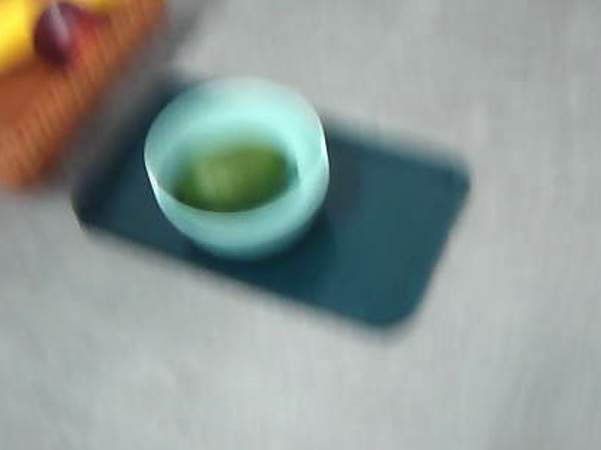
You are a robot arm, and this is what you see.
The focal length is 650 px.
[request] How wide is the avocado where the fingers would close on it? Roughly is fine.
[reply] 5 cm
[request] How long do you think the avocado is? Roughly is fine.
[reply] 8 cm
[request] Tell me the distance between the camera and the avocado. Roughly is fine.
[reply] 43 cm
